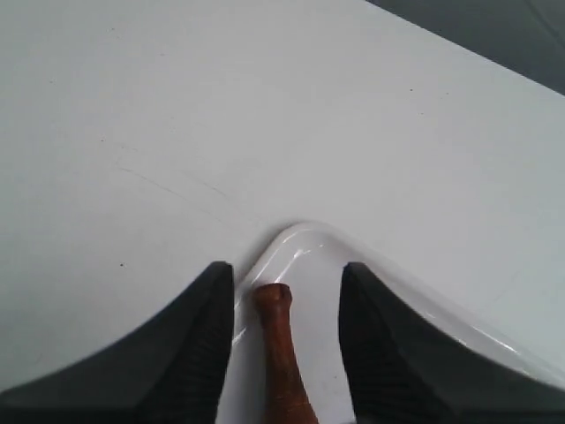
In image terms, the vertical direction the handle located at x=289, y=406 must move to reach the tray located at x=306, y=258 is up.
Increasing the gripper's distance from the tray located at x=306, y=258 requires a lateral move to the left.
